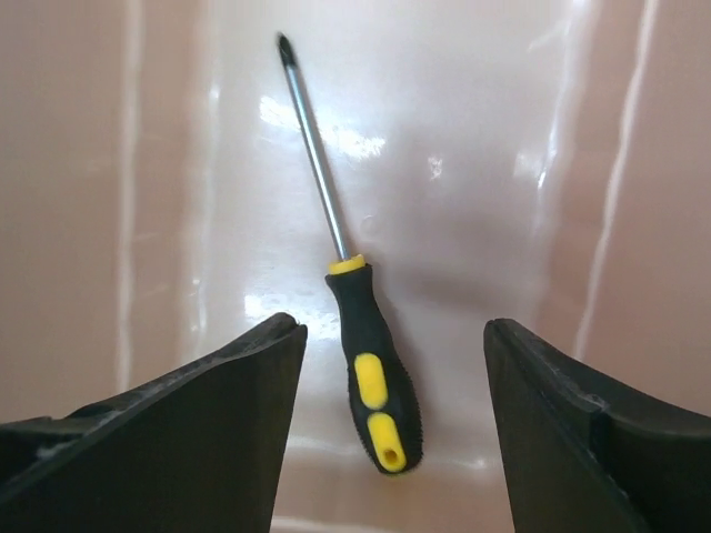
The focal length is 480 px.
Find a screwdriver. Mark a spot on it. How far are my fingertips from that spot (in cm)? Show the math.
Where the fingertips would meet: at (392, 323), depth: about 14.9 cm
Screwdriver: at (364, 333), depth: about 20.6 cm
Forward = object depth - fingertip depth = 20.6 - 14.9 = 5.7 cm
Right of the fingertips: about -1.3 cm
Down from the fingertips: about 1.1 cm
Straight-line distance = sqrt(forward^2 + right^2 + down^2) = sqrt(5.7^2 + (-1.3)^2 + 1.1^2) = 5.9 cm
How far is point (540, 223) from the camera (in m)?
0.217
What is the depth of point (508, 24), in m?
0.202
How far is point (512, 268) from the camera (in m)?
0.222
